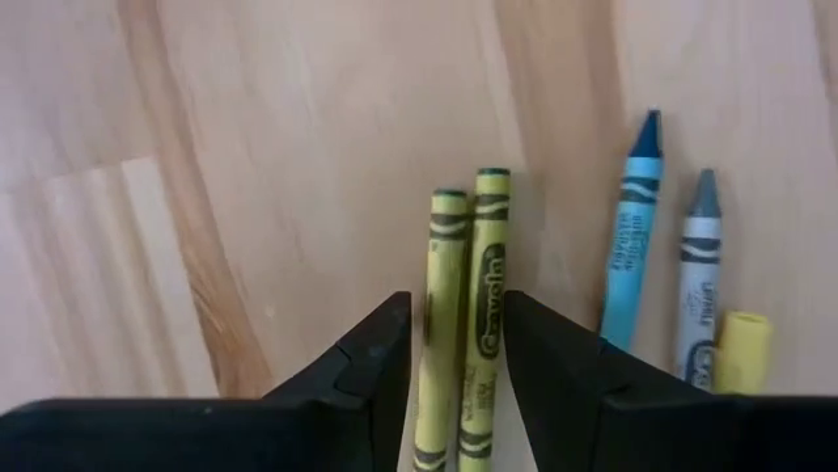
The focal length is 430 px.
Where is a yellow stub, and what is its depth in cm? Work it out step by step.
Position in the image: (740, 353)
Edges: (717, 351), (769, 356)
Apparent size = sqrt((769 - 717)**2 + (356 - 351)**2) = 52 px
True size ~ 1.3 cm
Distance = focal length * true size / apparent size = 430 * 1.3 / 52 = 10.8 cm
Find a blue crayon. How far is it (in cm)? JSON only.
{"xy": [633, 236], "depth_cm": 10.5}
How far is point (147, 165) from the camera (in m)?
0.109
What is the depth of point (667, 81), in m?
0.110
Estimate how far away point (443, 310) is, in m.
0.108
